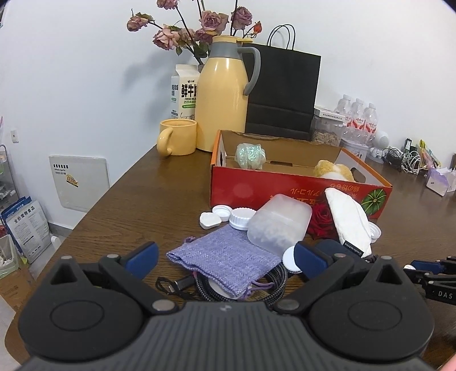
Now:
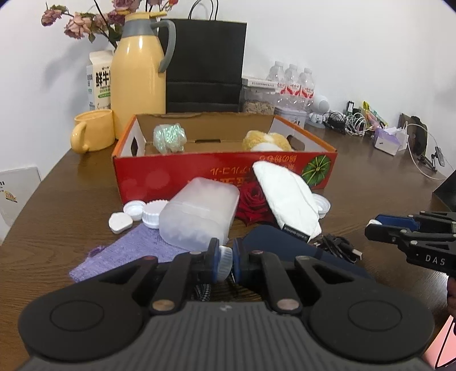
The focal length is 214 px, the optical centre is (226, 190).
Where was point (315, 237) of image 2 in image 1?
[366, 256]
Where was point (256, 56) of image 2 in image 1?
[326, 87]
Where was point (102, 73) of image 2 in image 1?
[187, 86]
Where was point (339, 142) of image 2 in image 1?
[395, 178]
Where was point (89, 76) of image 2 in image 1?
[175, 86]
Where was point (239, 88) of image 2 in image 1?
[311, 117]
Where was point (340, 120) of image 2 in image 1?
[398, 156]
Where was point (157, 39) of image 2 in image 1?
[242, 63]
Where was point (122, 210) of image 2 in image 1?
[210, 211]
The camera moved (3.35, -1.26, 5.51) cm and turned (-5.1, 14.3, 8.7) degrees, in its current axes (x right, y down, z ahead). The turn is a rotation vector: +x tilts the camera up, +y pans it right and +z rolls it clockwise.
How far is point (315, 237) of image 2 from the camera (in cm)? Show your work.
Same point in image 1: (366, 256)
Lens distortion: too large to triangulate
Depth ≈ 24.1 cm
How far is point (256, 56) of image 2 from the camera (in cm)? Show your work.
Same point in image 1: (326, 87)
Lens distortion: too large to triangulate
Depth ≈ 64.7 cm
